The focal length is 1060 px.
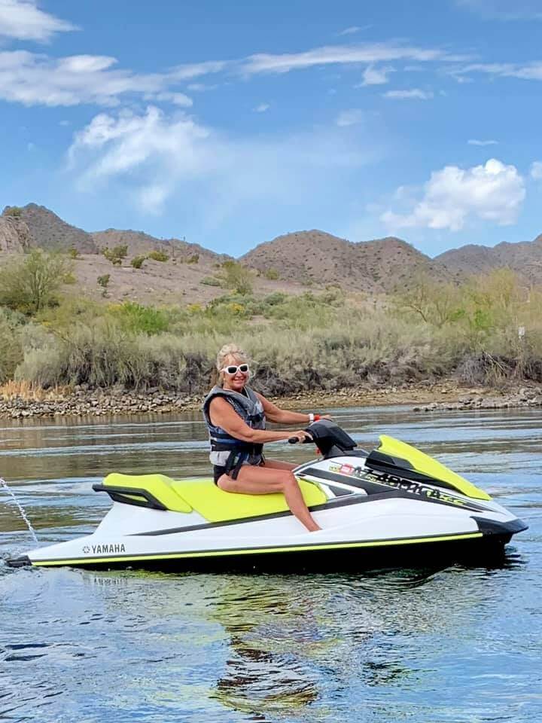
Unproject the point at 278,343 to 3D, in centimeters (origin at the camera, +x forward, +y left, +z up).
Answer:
(3662, -25, 61)

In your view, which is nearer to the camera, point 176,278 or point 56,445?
point 56,445

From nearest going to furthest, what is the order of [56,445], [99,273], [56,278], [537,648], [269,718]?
1. [269,718]
2. [537,648]
3. [56,445]
4. [56,278]
5. [99,273]

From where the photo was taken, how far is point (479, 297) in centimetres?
4334

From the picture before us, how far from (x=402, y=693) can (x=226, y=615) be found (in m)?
1.86

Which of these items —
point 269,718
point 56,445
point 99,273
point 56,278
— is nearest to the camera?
point 269,718

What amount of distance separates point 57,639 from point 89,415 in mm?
26464

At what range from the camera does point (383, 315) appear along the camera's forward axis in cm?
4309

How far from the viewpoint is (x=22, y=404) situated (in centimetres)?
3444

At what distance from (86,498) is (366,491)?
18.9ft

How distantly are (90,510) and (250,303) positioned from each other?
5101 cm

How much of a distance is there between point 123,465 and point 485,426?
8.98 metres

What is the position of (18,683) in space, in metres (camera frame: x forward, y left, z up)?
(5.64, 1.35, -1.72)

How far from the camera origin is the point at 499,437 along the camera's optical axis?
19.0 m

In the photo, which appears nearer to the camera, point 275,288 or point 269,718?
point 269,718

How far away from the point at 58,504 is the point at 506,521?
625 cm

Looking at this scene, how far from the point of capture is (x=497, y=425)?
73.0 feet

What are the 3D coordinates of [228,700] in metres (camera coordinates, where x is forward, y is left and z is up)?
(5.24, 0.21, -1.68)

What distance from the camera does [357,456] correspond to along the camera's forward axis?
8094 millimetres

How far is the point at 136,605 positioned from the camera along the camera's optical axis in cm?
720

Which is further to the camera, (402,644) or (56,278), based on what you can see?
(56,278)

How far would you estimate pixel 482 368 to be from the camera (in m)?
35.6

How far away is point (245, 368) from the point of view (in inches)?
317
